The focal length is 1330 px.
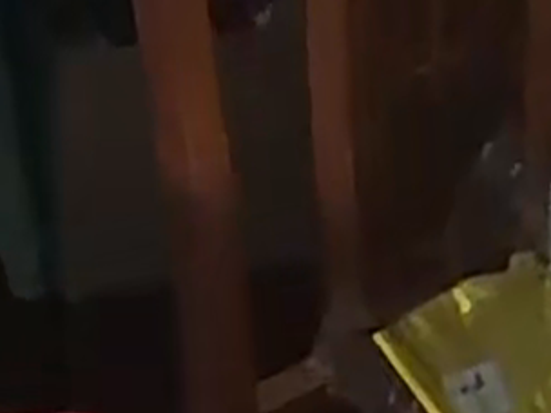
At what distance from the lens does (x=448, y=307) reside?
96.1cm

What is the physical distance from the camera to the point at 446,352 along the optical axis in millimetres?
959

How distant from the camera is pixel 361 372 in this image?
0.963 metres

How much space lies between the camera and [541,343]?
994 millimetres

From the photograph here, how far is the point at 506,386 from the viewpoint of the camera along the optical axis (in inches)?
38.47
